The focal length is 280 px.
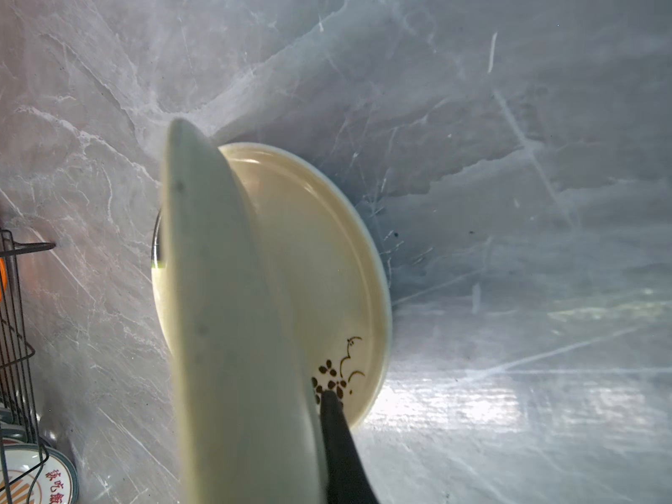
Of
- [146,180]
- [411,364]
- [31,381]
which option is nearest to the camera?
[411,364]

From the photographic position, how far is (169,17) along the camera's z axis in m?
0.156

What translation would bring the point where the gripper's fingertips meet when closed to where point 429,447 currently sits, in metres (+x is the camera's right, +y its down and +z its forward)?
(0.053, 0.036, 0.042)

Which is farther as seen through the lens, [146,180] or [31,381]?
[31,381]

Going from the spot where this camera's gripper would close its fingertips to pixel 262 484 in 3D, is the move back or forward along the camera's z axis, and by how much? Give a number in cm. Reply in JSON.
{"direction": "back", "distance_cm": 3.4}

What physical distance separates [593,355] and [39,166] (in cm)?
42.1

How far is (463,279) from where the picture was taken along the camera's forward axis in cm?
11.9

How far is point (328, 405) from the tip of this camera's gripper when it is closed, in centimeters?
1.4

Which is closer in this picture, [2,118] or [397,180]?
[397,180]

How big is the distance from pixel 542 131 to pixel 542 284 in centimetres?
5.0

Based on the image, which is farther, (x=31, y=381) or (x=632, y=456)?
(x=31, y=381)

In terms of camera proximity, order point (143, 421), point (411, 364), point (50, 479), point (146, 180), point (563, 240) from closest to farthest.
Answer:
point (563, 240), point (411, 364), point (146, 180), point (143, 421), point (50, 479)

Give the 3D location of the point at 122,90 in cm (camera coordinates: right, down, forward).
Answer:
(-15.1, -10.7, 18.3)

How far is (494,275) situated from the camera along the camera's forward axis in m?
0.115

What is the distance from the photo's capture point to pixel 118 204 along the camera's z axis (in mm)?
205

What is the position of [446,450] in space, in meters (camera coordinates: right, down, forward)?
(0.048, 0.083, 0.134)

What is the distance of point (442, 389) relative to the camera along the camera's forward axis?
130 millimetres

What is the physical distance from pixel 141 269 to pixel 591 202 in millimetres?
258

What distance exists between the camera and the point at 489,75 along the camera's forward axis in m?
0.105

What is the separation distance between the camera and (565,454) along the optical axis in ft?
0.383

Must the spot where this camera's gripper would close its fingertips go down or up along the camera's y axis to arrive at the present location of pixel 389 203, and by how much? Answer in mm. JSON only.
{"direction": "up", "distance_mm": 68}

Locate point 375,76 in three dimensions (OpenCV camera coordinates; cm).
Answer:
(1.6, -6.9, 11.9)

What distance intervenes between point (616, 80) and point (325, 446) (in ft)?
0.429

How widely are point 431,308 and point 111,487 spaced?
1.289ft

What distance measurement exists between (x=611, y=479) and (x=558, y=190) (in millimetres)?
98

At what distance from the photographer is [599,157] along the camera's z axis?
3.87 inches

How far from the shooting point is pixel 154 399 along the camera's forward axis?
22.6cm
